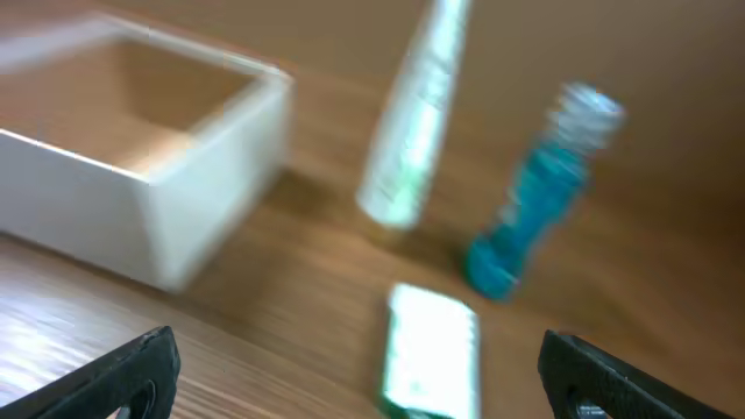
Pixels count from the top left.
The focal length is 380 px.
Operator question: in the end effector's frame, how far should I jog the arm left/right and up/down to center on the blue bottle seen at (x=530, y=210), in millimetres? Right 114 mm / down 42 mm
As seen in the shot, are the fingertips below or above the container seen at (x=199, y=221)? Below
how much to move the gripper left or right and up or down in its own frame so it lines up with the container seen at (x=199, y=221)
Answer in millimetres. Left 123 mm / down 50 mm
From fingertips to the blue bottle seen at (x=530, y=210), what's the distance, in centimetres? 21.3 cm
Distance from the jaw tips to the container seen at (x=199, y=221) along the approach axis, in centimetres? 16.9 cm
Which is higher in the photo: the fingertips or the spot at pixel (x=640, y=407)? The fingertips
